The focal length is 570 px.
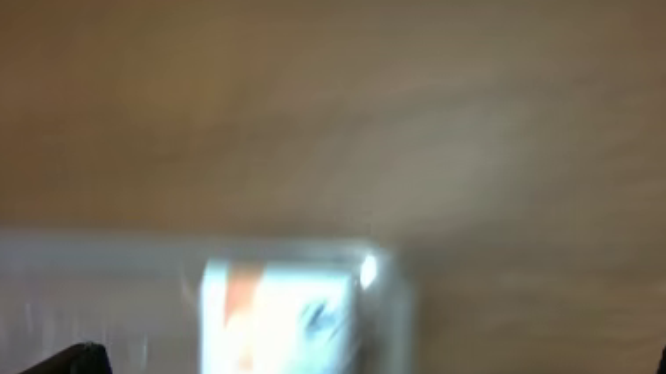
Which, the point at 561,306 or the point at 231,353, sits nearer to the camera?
the point at 231,353

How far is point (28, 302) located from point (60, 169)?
0.082 metres

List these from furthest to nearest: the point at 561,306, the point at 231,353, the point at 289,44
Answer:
1. the point at 289,44
2. the point at 561,306
3. the point at 231,353

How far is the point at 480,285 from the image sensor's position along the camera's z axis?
1.051 ft

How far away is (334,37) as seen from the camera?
0.344 metres

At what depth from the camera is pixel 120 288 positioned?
0.349 meters

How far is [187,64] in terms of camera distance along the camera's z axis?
35.5 centimetres

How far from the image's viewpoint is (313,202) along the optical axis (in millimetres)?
337

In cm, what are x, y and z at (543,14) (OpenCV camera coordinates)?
(12.6, -10.2, 32.7)

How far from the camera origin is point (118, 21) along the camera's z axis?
36.4 centimetres

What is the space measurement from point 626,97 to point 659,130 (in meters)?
0.027

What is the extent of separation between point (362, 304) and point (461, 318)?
5.6cm

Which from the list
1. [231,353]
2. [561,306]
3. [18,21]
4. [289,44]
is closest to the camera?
[231,353]

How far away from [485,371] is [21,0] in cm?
36.6

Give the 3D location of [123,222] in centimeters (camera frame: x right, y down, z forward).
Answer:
(-12.5, 2.1, 35.2)

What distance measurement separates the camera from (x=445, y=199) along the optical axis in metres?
0.327

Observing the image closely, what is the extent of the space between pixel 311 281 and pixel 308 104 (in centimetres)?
11.2

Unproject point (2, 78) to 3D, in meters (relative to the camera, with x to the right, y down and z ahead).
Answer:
(-0.208, -0.069, 0.371)

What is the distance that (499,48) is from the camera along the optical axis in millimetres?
329

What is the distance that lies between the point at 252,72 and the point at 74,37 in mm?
117

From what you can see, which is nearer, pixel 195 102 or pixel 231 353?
pixel 231 353

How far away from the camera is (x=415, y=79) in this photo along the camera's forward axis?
33.5 cm

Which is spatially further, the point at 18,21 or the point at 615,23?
the point at 18,21
